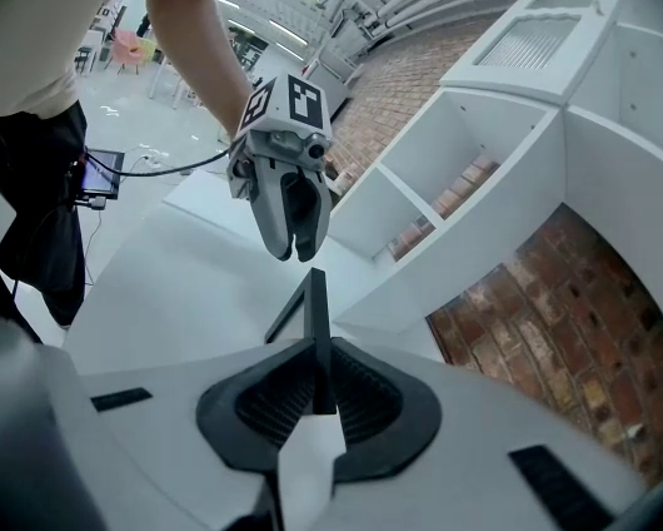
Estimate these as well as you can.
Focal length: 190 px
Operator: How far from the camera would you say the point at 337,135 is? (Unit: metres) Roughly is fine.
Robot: 1.66 metres or so.
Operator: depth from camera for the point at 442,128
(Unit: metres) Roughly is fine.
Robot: Around 0.35 metres.
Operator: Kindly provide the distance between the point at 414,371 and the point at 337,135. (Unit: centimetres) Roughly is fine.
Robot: Close to 209 centimetres.
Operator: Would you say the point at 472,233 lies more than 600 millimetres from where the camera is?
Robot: No
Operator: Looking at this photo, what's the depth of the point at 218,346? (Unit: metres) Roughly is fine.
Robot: 0.21 metres.
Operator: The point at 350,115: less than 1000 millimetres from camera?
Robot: No
